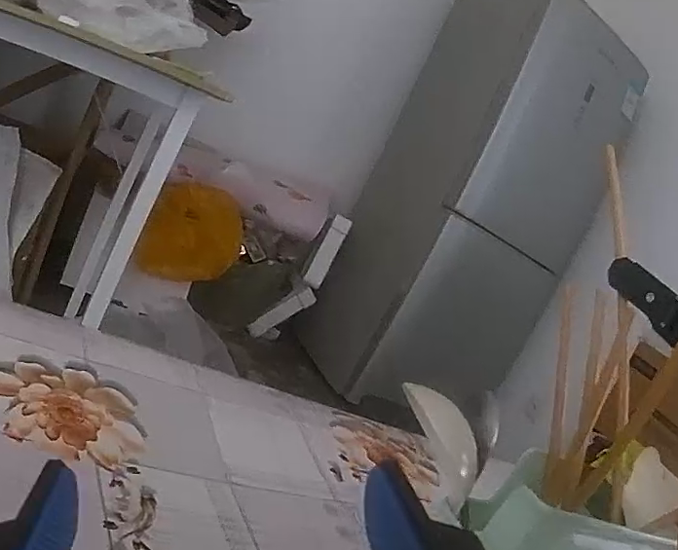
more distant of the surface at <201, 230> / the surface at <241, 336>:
The surface at <241, 336>.
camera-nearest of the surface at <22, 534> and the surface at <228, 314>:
The surface at <22, 534>.
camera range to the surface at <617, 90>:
1.91 metres.
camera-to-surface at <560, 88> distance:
1.82 metres.
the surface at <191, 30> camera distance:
0.88 metres.
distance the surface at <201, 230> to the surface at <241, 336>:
0.53 metres.
